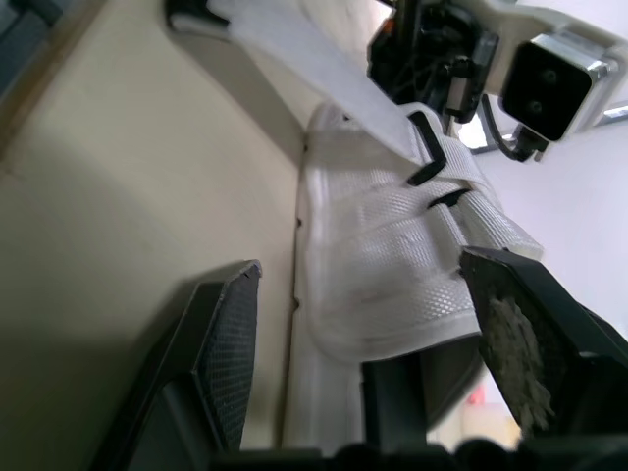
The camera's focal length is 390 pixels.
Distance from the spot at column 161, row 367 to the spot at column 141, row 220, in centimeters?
approx 3.5 centimeters
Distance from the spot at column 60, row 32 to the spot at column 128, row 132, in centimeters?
approx 2.2 centimeters
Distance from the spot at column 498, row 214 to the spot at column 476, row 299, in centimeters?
approx 4.2 centimeters
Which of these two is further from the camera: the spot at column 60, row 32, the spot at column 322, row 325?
Probably the spot at column 322, row 325.
